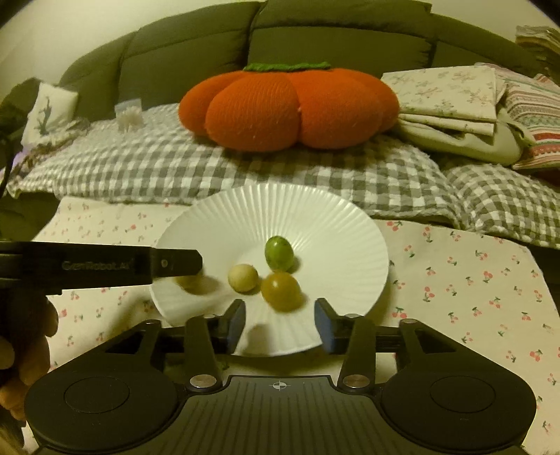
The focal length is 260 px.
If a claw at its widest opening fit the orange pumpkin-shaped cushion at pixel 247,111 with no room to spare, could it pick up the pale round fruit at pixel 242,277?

Yes.

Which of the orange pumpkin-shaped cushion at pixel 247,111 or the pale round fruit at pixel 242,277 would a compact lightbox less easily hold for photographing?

The orange pumpkin-shaped cushion.

